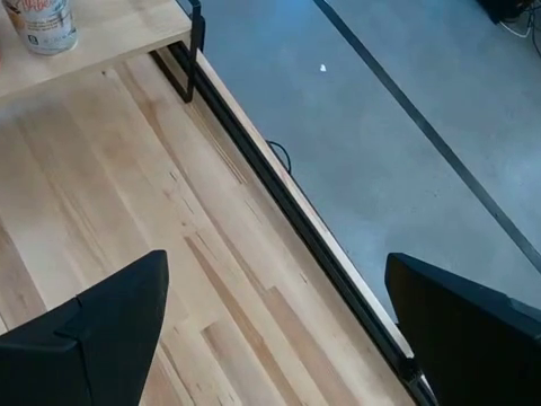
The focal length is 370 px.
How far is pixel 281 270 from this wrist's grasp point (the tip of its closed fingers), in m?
0.397

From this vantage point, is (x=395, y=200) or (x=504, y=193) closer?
(x=395, y=200)

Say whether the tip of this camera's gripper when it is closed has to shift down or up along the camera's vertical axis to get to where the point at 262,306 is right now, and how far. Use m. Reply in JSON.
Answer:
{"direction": "down", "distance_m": 0.115}

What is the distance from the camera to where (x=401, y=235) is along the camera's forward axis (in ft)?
5.234

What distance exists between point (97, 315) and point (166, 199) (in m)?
0.444

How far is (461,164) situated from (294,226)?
63.22 inches

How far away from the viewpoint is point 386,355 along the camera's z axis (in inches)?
19.33

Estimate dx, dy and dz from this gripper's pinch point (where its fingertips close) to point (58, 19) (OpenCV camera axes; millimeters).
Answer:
(-207, -193, 226)

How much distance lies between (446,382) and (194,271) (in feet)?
1.352

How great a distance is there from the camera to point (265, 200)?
53.2 cm

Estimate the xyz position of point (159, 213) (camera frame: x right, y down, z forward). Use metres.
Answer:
(-0.149, 0.014, 0.485)

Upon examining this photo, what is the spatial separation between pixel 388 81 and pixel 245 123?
5.186 feet

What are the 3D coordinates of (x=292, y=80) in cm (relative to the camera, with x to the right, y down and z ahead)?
(10.4, -58.8, 176.6)

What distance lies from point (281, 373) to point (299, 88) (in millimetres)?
1516

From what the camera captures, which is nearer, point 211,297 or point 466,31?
point 211,297

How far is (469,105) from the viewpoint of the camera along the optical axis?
2.009m

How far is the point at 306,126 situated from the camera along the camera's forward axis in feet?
5.517

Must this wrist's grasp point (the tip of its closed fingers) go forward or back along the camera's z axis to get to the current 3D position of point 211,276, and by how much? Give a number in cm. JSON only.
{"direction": "forward", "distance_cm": 36.2}

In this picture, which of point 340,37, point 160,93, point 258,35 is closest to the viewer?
point 160,93

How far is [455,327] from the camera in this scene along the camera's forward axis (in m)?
0.080

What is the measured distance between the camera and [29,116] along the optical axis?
1.592 ft

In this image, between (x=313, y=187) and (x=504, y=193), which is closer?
(x=313, y=187)

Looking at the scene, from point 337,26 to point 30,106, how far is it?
1.840m

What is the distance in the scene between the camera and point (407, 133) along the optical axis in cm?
182.0

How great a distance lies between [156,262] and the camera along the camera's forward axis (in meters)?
0.094

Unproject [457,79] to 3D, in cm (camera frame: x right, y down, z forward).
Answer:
(102.8, -68.2, 206.2)

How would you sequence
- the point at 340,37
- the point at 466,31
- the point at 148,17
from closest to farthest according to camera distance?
1. the point at 148,17
2. the point at 340,37
3. the point at 466,31
